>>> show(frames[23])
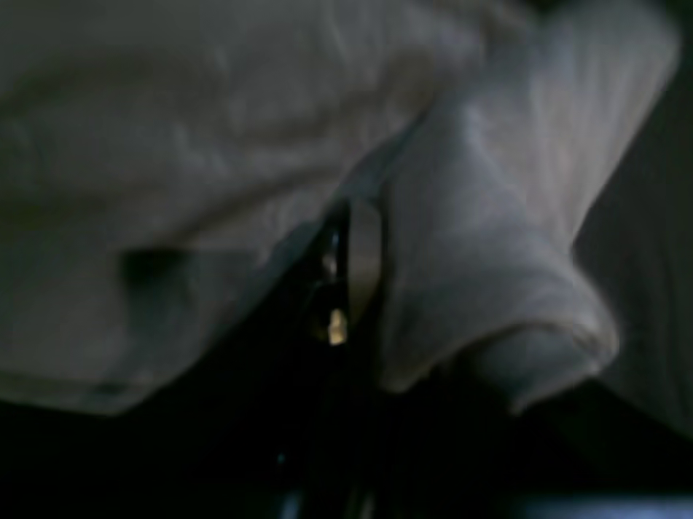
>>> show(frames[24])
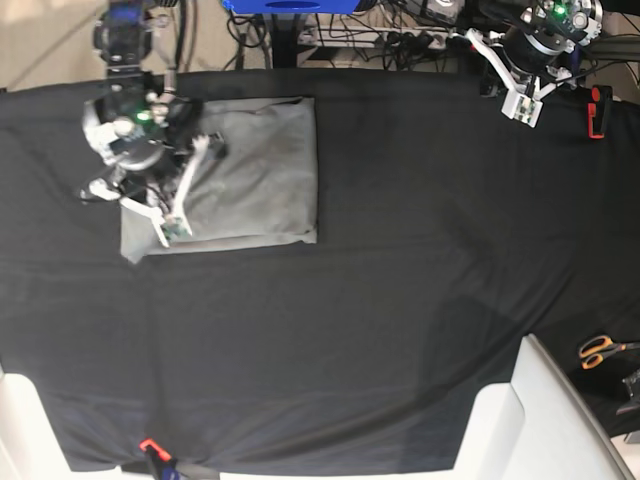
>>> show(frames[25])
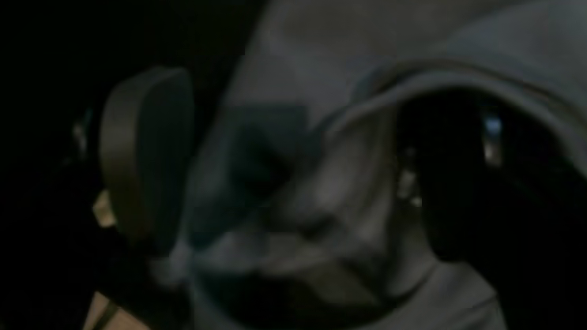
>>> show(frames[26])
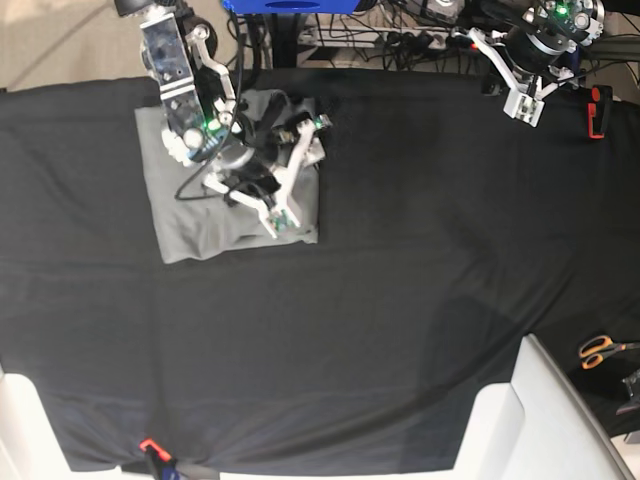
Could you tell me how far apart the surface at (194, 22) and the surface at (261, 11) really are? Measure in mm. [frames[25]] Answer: 25
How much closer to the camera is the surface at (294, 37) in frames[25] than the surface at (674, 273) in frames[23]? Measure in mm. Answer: 74
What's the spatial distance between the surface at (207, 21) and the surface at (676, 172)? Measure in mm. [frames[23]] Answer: 238
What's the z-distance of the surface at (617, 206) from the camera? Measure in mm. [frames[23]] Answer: 193
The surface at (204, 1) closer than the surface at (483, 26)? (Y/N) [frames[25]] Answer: N
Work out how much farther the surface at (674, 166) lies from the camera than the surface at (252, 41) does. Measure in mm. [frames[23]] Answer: 44
